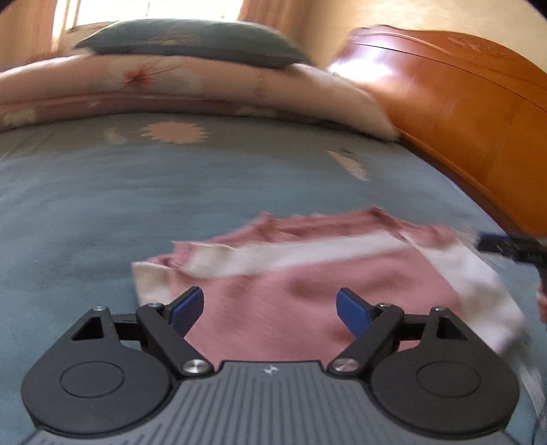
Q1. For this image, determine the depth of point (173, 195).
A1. Its depth is about 0.314 m.

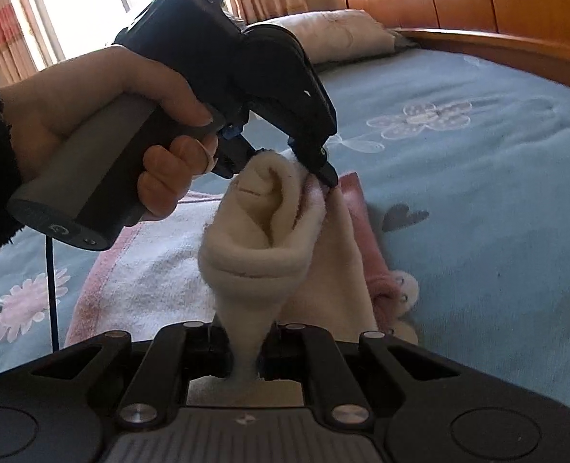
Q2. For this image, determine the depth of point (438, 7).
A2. Its depth is about 0.741 m.

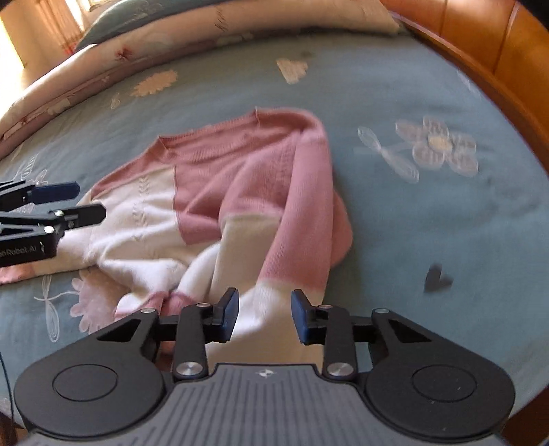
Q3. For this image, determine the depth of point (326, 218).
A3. Its depth is about 0.247 m.

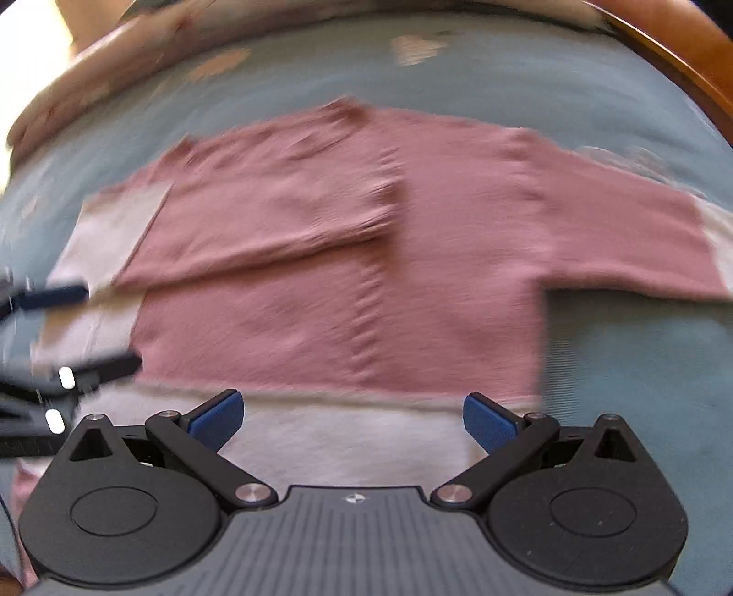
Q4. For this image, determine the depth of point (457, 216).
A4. Its depth is about 0.206 m.

